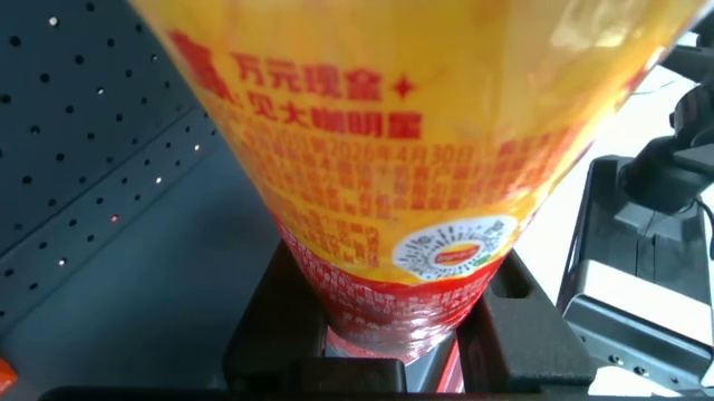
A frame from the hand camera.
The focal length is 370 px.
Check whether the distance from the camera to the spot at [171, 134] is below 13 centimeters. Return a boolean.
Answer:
false
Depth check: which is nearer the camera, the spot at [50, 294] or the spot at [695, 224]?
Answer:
I'd say the spot at [50, 294].
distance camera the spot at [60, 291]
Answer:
Maybe 28.1 centimeters.
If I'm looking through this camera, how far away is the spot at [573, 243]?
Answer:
Approximately 46.0 centimeters.
